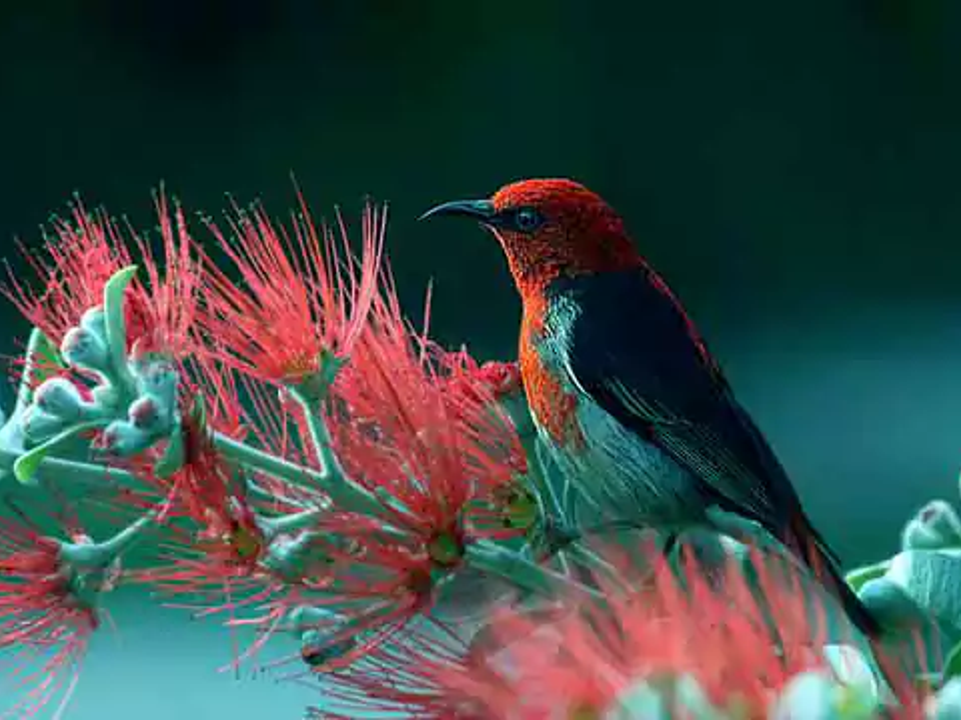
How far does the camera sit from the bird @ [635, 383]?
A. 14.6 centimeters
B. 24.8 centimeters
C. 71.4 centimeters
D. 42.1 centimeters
D.
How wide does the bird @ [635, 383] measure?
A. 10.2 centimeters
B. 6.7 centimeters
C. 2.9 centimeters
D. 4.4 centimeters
C.
